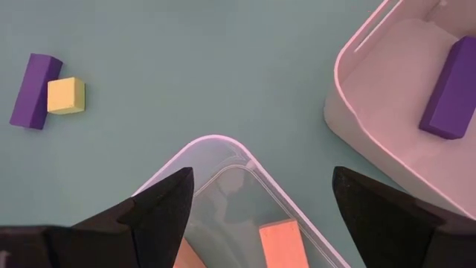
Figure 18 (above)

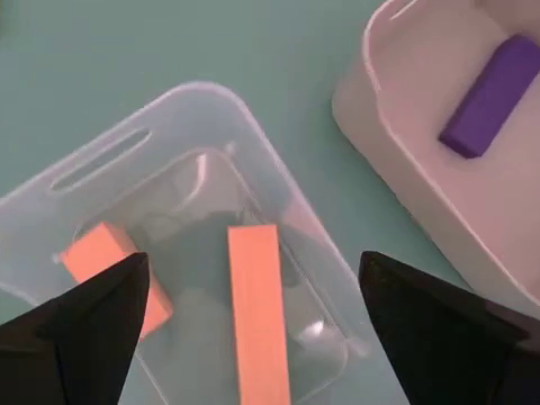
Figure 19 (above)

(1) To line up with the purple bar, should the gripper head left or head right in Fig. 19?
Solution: right
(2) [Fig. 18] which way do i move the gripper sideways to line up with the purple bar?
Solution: left
